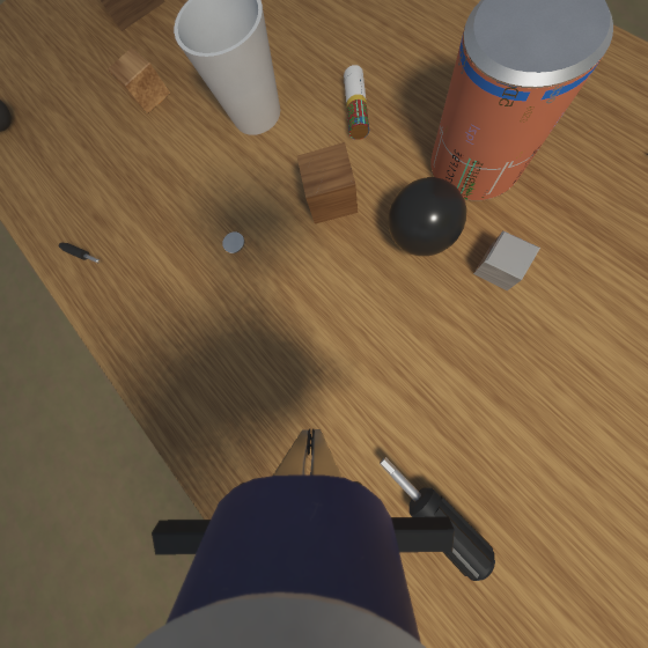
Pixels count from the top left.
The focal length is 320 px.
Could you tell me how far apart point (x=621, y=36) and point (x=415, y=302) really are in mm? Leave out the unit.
303
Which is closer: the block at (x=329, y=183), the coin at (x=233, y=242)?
block
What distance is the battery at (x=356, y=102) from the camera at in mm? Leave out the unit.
283
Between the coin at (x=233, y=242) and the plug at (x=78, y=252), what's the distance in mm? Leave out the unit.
154
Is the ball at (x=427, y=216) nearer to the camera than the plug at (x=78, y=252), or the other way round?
ball
